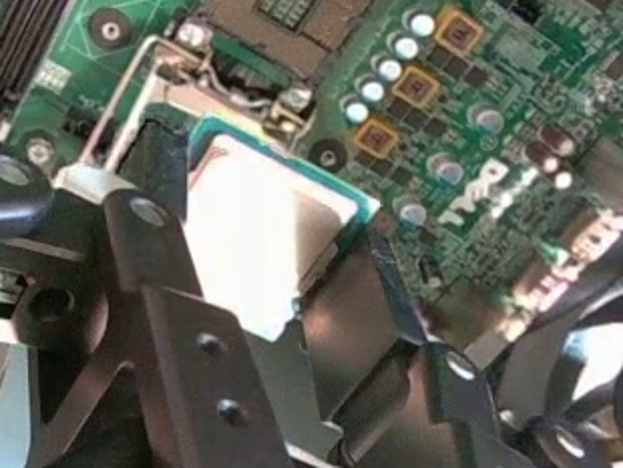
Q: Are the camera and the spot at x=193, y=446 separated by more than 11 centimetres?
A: Nope.
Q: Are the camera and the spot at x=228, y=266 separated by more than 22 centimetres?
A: Nope.
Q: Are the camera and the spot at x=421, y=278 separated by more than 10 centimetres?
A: Yep.
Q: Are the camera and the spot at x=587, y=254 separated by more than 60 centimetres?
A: Nope.
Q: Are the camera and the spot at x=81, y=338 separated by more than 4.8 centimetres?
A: Yep.
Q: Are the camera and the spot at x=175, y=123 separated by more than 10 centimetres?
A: Yep.
